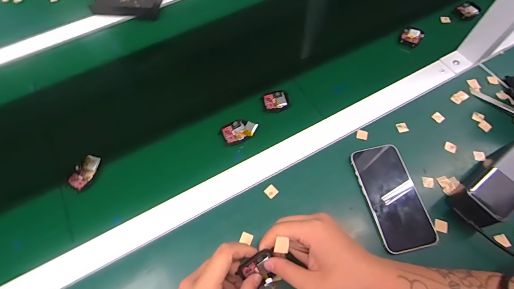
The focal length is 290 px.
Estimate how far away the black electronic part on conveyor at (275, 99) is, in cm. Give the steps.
Edges: (262, 105), (288, 98)
Actual size across the line of sight ≈ 4.5 cm
Size in the image = √((288 − 262)² + (105 − 98)²) = 27 px
Distance = focal length × actual size / size in the image = 290 × 4.5 / 27 = 48.3 cm
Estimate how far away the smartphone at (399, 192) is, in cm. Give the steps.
Edges: (373, 147), (414, 250)
Actual size across the line of sight ≈ 15.4 cm
Size in the image = √((414 − 373)² + (250 − 147)²) = 111 px
Distance = focal length × actual size / size in the image = 290 × 15.4 / 111 = 40.2 cm
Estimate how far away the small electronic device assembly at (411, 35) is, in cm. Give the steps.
Edges: (401, 33), (421, 40)
Actual size across the line of sight ≈ 4.1 cm
Size in the image = √((421 − 401)² + (40 − 33)²) = 21 px
Distance = focal length × actual size / size in the image = 290 × 4.1 / 21 = 56.6 cm
